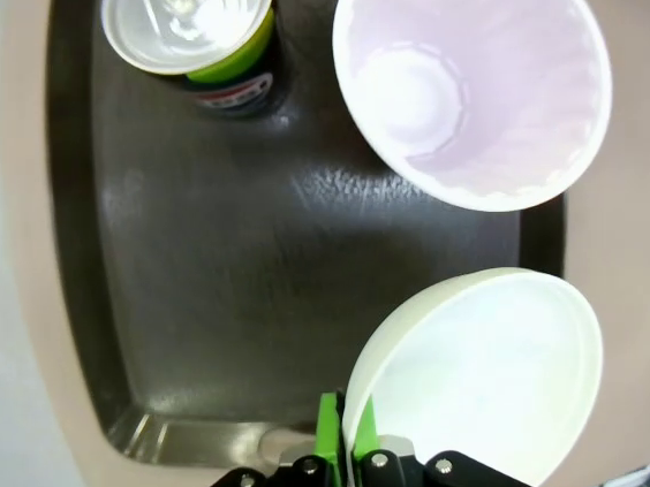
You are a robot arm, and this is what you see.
**What depth does the camera see the cup at (470, 82) at? Roughly is fine.**
203 millimetres

**Are the camera and the can at (193, 24) more than 60 millimetres apart?**
yes

**Which of pixel (456, 432) or pixel (216, 161) is the shorter distance from the camera?**
pixel (456, 432)

**Please tell me the depth of pixel (614, 97) as seen from the camera. Roughly is fine.**
244 millimetres

**Which is at less depth: pixel (469, 382) or pixel (299, 256)?**
pixel (469, 382)

**Depth to pixel (266, 234), please. Roughly is fine.**
221 millimetres

**how far away is pixel (68, 374) from the camera in this shot
Roughly is fine.**
225 millimetres

**I'd like to know the distance between the can at (193, 24) and the cup at (470, 82). Roughly is fine.**
160 millimetres

